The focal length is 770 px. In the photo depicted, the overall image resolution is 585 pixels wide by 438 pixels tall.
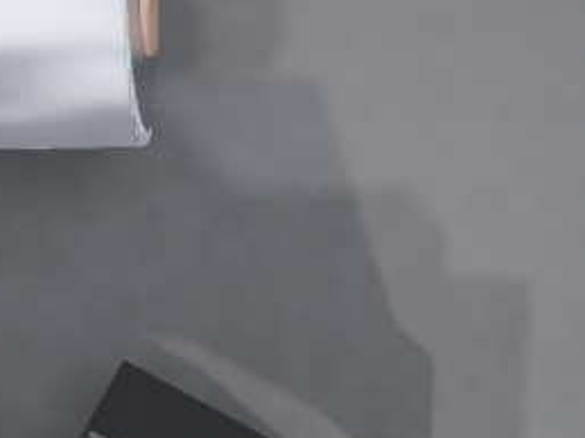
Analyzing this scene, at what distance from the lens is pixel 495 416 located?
11.7 centimetres

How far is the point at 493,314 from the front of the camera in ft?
0.38

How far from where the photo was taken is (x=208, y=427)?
104mm

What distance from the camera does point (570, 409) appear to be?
4.64 inches

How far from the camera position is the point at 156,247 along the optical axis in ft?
0.36

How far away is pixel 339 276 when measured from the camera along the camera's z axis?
0.370 feet

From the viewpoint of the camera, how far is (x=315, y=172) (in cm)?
11.1
